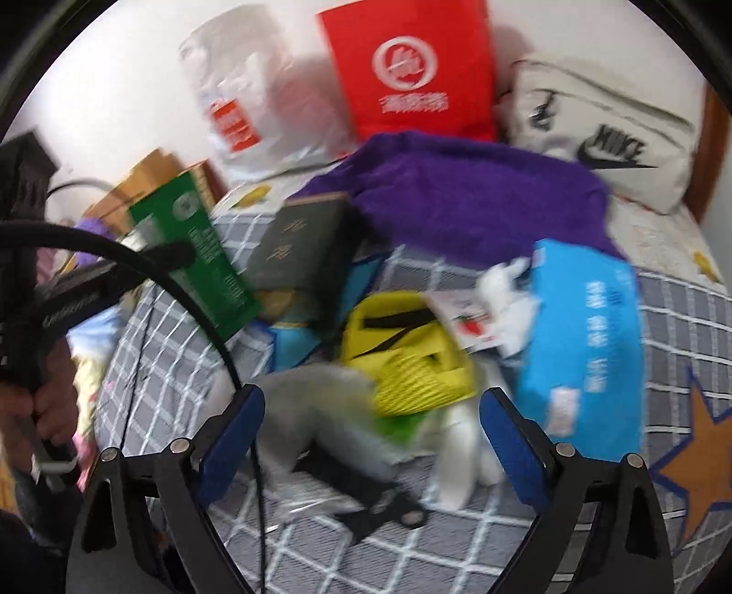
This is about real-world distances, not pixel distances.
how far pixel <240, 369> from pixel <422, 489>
~190 mm
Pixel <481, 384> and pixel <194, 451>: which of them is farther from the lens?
pixel <481, 384>
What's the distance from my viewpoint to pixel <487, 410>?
~103 mm
